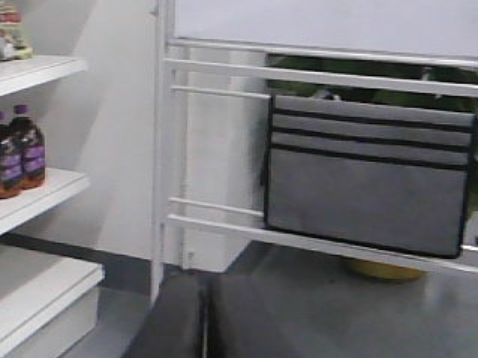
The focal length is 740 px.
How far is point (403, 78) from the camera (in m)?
1.448
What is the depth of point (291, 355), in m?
0.090
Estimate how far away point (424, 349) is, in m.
1.931
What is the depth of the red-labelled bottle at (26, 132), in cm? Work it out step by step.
Real size ≈ 20.1 cm
Edges: (21, 103), (37, 185)
Size in pixels = √((37 − 21)² + (185 − 103)²) = 84 px
Distance from the camera = focal length × real size / size in pixels = 740 × 20.1 / 84 = 177.1 cm
